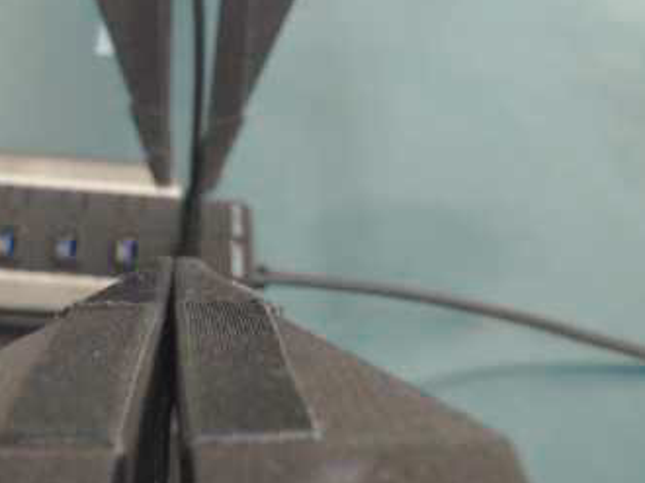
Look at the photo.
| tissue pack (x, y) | tissue pack not found |
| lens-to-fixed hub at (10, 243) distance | 42.4 cm |
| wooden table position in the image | not visible |
